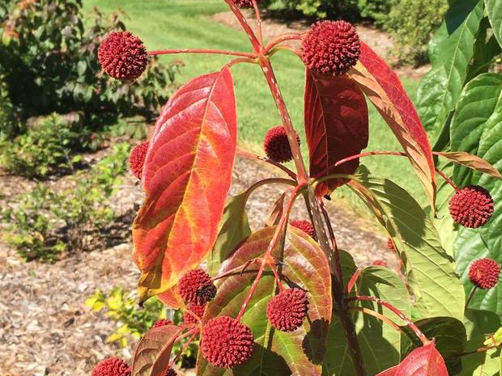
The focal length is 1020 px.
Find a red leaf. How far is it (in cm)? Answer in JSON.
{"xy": [185, 181], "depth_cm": 35.7}
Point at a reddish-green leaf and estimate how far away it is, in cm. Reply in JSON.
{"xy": [274, 365], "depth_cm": 39.9}
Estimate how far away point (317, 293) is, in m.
0.40
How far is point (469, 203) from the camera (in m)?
0.47
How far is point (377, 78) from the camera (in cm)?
38.6
